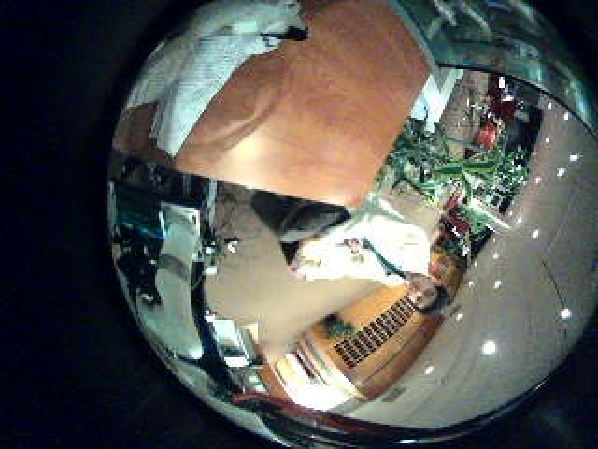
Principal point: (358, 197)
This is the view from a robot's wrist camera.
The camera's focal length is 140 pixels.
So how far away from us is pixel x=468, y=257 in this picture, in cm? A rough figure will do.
It's roughly 527 cm from the lens.
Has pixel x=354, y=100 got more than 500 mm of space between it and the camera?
No
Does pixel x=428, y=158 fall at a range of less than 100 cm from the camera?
Yes
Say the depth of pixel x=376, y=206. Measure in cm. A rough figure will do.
It's roughly 83 cm from the lens.
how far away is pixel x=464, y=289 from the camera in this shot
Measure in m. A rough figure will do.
It's roughly 4.17 m from the lens.
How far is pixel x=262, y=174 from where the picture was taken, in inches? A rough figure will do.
Its depth is about 10 in.
